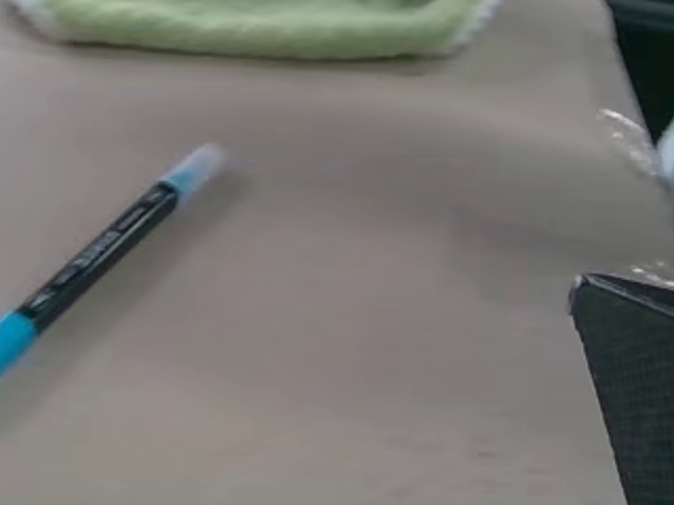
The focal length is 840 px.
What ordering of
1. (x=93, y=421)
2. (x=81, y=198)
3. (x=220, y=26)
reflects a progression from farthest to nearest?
(x=220, y=26)
(x=81, y=198)
(x=93, y=421)

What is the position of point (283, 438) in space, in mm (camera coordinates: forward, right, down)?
(225, -15, 51)

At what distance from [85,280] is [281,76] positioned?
16.2 cm

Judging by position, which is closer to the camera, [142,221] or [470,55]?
[142,221]

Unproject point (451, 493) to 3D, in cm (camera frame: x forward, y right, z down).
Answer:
(22.6, 3.0, 6.4)

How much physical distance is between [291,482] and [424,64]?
252 millimetres

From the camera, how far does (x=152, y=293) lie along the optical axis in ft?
0.832

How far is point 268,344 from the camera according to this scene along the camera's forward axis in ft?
0.820

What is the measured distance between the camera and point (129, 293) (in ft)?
0.824

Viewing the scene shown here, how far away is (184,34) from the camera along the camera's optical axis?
36.9cm

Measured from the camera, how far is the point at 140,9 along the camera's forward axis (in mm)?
371

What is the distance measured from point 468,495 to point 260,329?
0.249 feet

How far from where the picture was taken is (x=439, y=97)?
389 millimetres

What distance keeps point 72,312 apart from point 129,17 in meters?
0.177

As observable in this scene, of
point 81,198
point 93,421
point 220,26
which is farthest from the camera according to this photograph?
point 220,26

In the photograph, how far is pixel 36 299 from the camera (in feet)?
0.759

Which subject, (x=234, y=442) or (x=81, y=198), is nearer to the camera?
(x=234, y=442)

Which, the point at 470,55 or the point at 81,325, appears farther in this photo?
the point at 470,55

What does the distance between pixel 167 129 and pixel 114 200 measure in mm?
51

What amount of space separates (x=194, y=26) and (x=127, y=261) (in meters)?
0.154

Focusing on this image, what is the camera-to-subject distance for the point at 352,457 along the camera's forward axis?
22.6 cm

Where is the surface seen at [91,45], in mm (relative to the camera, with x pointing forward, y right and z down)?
(356, -108, -92)

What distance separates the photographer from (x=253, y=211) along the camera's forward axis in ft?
0.965
